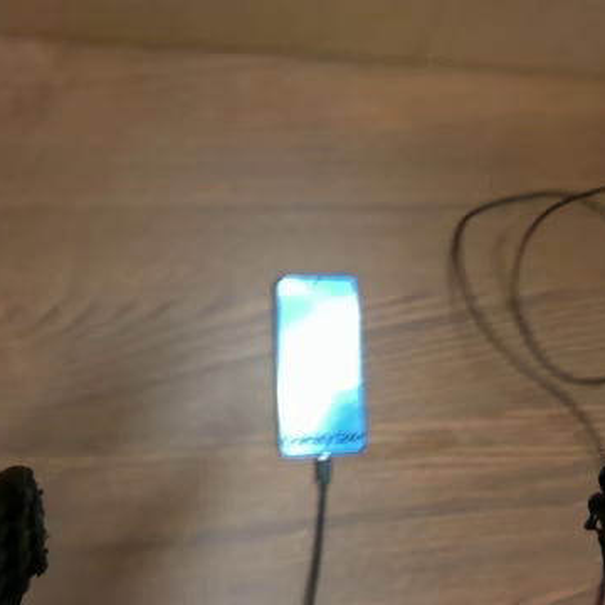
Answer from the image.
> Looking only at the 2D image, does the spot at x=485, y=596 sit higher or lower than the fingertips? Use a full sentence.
In the 2D image, the spot at x=485, y=596 appears lower than the fingertips.
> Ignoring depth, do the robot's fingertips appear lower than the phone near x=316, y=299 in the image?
Yes.
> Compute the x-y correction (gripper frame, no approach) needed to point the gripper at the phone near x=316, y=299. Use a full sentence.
To center the phone near x=316, y=299 on the tool axis, the gripper moves 1.0 cm right and 14.4 cm down.
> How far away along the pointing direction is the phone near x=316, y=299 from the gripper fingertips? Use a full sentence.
Projected onto the approach axis, the distance from the fingertips to the phone near x=316, y=299 comes to 37.8 cm.
